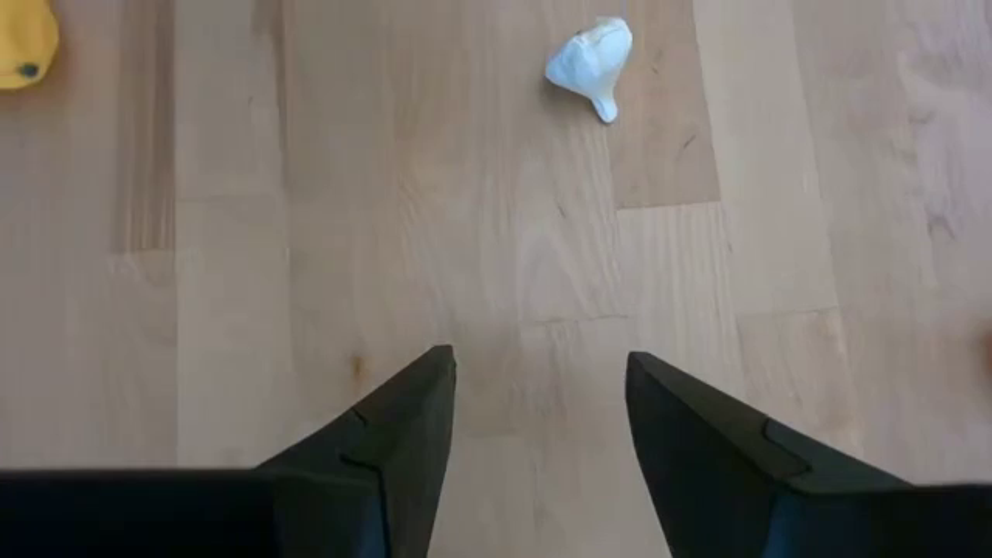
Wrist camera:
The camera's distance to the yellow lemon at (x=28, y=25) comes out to 19.5 cm.
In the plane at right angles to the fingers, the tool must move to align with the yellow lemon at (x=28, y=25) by 19.4 cm to the left and 8.1 cm up.
